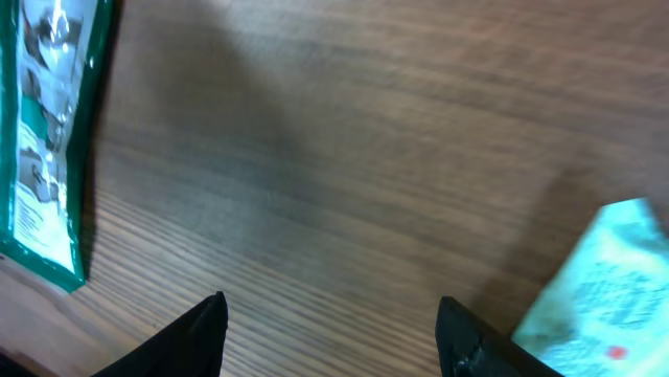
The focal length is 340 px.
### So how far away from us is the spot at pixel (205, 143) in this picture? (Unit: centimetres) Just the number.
19.6

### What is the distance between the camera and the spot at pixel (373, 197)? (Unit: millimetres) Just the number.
167

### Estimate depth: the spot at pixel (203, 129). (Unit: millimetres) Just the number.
194

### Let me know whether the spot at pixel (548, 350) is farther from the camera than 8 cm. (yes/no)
yes

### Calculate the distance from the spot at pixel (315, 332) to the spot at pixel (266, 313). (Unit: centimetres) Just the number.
3.3

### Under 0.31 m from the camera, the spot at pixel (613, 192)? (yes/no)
yes

